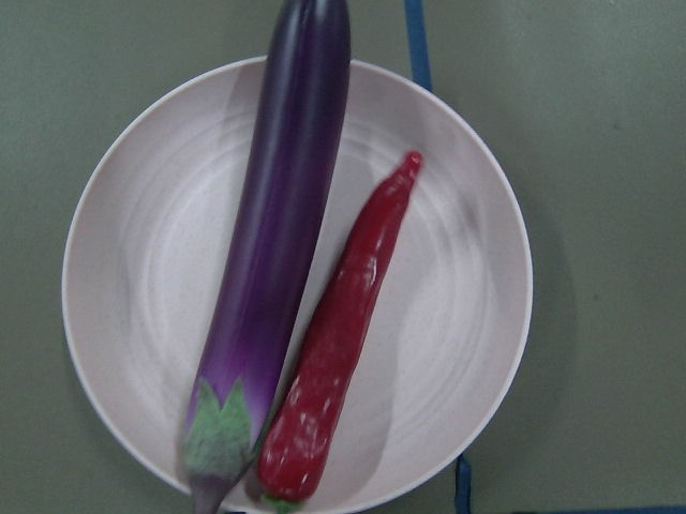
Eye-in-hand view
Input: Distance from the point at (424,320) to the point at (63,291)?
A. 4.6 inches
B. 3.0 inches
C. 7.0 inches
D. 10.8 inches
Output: C.
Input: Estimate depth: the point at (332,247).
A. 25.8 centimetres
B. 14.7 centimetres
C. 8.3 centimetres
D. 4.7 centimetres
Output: A.
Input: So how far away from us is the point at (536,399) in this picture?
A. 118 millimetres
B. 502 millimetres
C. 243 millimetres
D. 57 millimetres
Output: C.
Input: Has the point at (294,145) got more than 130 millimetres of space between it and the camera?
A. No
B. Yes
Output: B.
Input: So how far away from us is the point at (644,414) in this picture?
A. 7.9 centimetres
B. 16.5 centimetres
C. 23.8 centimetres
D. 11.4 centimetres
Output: C.
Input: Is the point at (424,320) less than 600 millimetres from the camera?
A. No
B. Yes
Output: B.
